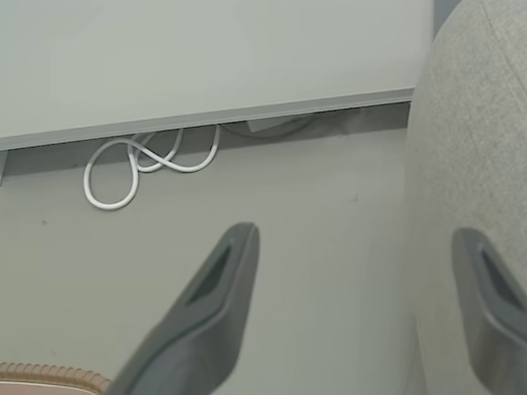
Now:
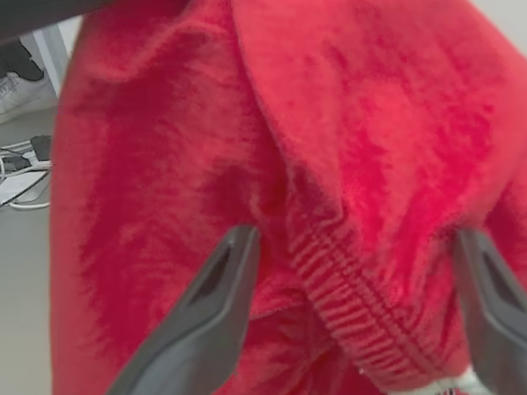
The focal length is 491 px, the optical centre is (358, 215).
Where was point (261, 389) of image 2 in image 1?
out of view
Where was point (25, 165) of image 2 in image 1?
out of view
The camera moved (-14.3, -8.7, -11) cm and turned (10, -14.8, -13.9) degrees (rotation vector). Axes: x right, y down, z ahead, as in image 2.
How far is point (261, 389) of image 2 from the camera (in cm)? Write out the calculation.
In image 1: out of view, so can't triangulate
Estimated depth ~ 13.6 cm
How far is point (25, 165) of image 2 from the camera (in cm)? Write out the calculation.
In image 1: out of view, so can't triangulate
Estimated depth ~ 129.5 cm
